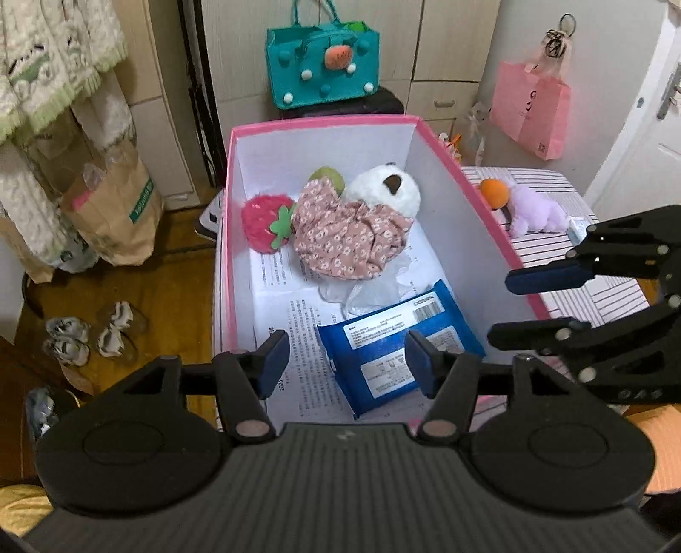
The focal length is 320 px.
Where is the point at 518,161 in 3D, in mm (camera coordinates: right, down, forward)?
(659, -385, 1022)

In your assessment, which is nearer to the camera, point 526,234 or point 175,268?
point 526,234

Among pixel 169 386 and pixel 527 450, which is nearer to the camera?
pixel 527 450

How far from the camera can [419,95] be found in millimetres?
1084

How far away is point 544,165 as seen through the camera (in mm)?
908

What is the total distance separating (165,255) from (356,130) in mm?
1011

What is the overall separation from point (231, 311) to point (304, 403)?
11.1cm

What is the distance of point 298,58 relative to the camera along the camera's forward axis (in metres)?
0.67

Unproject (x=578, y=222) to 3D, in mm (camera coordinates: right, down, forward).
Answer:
(350, -61, 376)

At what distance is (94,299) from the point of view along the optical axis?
97.8 centimetres

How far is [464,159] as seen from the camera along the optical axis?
4.094 ft

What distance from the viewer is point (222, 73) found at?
0.78 m

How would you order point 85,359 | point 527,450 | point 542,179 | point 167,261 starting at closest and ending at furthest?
point 527,450 → point 542,179 → point 85,359 → point 167,261

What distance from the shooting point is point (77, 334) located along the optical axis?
0.84 meters

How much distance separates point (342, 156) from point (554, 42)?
917 millimetres

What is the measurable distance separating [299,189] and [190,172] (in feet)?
3.26

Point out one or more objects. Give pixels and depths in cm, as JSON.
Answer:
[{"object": "pink bag", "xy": [530, 113], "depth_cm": 82.9}, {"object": "teal bag", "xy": [321, 70], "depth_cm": 71.5}, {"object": "purple plush", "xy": [536, 211], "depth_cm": 36.1}, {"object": "floral cloth", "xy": [349, 236], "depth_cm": 25.0}, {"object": "striped table", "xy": [613, 294], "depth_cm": 33.0}, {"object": "strawberry plush", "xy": [266, 223], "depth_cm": 31.0}]

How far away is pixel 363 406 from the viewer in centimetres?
23.5
